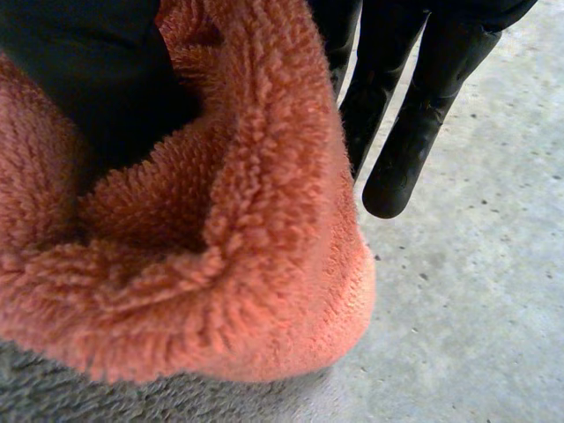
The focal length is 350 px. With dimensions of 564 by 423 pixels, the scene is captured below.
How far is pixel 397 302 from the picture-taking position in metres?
0.53

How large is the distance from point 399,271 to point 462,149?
0.21 metres

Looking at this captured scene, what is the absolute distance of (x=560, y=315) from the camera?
19.46 inches

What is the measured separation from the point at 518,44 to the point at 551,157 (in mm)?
180

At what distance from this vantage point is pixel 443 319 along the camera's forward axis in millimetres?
515

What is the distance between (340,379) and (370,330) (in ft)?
0.29

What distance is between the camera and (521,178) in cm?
51.4

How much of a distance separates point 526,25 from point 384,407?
621 millimetres

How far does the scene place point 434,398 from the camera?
0.51 m

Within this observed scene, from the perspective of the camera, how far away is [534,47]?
1.717 ft

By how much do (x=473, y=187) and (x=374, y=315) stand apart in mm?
245

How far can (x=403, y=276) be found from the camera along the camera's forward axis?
1.725 ft

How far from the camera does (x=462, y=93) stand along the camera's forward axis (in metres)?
0.53

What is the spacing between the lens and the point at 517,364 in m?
0.50

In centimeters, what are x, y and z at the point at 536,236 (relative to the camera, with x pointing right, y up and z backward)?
(37.8, -4.1, -50.5)

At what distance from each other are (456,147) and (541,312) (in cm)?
26.8

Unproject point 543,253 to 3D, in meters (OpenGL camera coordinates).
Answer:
(0.386, -0.065, -0.502)

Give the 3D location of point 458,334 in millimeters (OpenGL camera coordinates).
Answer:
(267, -187, -511)
